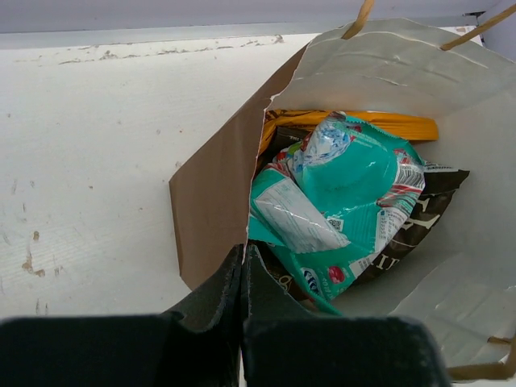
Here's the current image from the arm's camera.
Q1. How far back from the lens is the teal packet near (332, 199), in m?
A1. Maybe 0.210 meters.

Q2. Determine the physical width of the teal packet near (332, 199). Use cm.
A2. 9.6 centimeters or so.

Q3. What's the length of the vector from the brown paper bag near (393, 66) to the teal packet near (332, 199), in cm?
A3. They're about 9.4 centimeters apart.

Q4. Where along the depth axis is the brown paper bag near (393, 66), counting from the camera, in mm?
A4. 201 millimeters, roughly.

